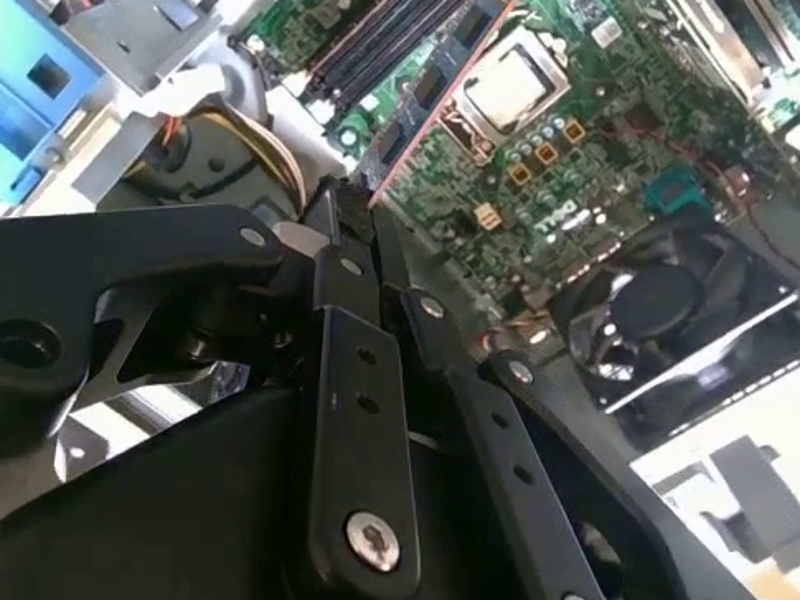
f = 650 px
> Which side is the black fan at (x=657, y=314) on compared to the green motherboard at (x=518, y=218) in the image, right or left?
Right.
> If the robot picked up the green motherboard at (x=518, y=218), which way would it have to carry it in the image to reach the black fan, down or up?
Down.
> is a 4 cm opening between the fingers too small for the black fan?
Yes.
